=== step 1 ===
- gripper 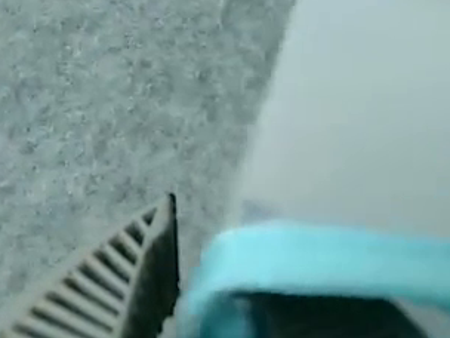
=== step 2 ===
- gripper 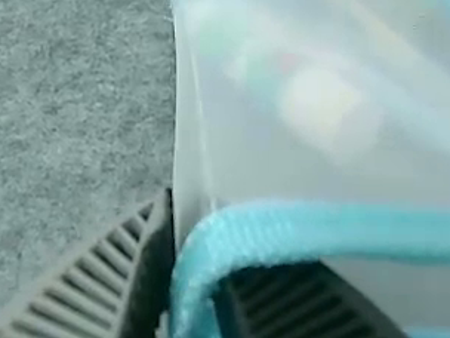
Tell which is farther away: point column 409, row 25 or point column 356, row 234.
point column 409, row 25
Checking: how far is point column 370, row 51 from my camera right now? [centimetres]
22.8
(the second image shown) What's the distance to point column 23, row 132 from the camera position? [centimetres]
24.4
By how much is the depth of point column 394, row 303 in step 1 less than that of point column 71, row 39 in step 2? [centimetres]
17.7
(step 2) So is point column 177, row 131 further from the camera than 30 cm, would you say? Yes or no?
no
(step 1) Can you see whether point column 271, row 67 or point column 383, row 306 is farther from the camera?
point column 271, row 67
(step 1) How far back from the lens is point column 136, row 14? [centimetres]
28.8
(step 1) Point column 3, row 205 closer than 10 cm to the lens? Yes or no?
no
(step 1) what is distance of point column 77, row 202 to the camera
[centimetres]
24.2
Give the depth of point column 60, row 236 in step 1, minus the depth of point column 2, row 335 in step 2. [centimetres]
14.3
